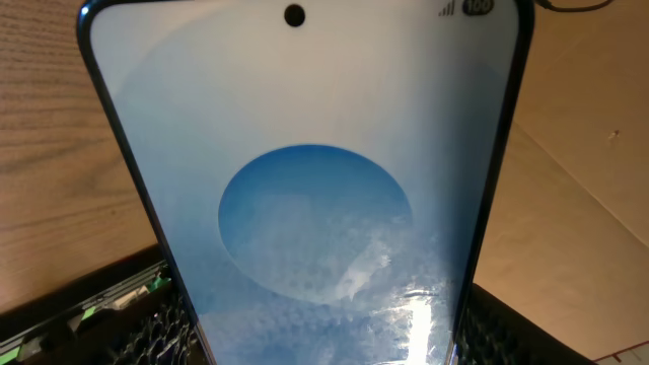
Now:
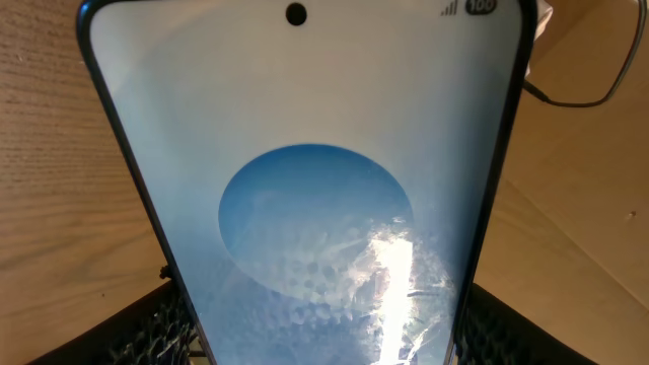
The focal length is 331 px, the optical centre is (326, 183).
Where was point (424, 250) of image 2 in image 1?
moved
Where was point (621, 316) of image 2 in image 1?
[593, 230]
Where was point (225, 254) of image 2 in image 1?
moved
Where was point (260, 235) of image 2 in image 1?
moved
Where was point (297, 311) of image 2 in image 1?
moved
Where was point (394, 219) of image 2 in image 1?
moved
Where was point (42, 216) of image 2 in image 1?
[47, 110]
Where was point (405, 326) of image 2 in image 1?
moved
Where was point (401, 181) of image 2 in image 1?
moved
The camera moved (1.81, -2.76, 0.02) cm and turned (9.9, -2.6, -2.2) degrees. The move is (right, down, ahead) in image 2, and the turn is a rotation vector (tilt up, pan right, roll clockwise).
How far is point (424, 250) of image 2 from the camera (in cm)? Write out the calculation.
Same point in image 1: it moved, so can't triangulate
Depth by eye ≈ 7.6 cm
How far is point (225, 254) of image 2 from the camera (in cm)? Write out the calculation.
Same point in image 1: it moved, so can't triangulate
Depth by eye ≈ 7.8 cm
